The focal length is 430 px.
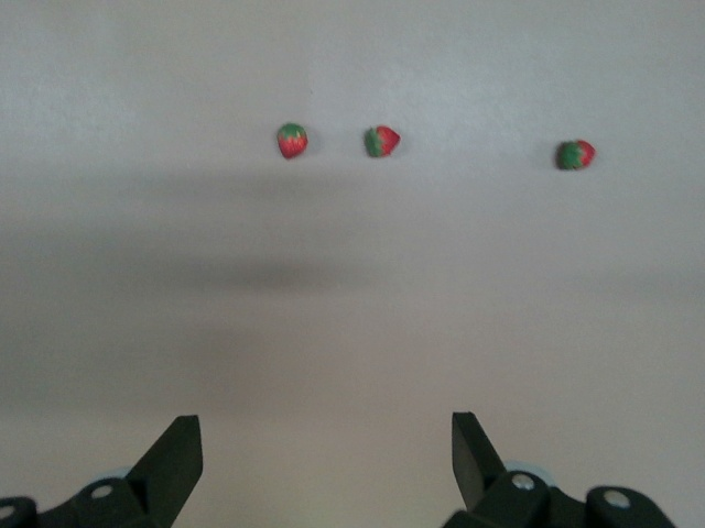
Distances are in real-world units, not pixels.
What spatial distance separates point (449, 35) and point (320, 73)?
5.37 inches

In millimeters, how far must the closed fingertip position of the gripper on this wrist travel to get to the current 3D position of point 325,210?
337

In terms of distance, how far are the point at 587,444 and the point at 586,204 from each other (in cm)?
31.6

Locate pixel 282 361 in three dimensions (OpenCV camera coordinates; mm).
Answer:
(-90, 119, 528)

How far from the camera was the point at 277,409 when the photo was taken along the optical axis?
21.54 inches

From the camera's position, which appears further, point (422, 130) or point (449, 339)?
point (449, 339)

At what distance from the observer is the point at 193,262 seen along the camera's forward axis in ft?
1.631

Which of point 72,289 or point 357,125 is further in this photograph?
point 72,289

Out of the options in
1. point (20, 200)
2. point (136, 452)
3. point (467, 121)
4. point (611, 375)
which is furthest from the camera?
point (136, 452)

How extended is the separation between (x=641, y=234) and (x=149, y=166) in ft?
1.818

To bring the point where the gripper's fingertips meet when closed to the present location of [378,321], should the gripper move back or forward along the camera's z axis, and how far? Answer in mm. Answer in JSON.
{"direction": "forward", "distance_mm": 347}

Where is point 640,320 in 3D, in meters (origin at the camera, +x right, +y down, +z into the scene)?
(0.339, 0.065, 0.501)

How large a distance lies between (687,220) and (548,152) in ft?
0.585

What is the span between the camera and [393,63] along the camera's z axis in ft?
1.426

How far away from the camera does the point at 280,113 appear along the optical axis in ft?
1.479

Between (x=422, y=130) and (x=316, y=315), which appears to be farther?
(x=316, y=315)

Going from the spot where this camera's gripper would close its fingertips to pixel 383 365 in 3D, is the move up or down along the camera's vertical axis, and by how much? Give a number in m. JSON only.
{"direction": "down", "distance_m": 0.064}

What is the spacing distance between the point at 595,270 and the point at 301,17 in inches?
16.60

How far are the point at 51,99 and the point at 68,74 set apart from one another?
3.4cm

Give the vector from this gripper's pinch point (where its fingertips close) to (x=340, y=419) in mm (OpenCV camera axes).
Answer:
(-8, 139, 385)

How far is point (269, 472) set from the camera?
574mm

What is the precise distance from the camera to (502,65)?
0.433 meters

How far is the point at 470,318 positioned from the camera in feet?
1.662

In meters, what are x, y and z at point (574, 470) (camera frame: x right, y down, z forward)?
(0.291, 0.272, 0.560)

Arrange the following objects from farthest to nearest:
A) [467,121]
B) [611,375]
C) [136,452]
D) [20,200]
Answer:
[136,452] > [611,375] > [20,200] > [467,121]

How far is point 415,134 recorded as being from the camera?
453 mm

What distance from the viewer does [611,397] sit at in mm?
530
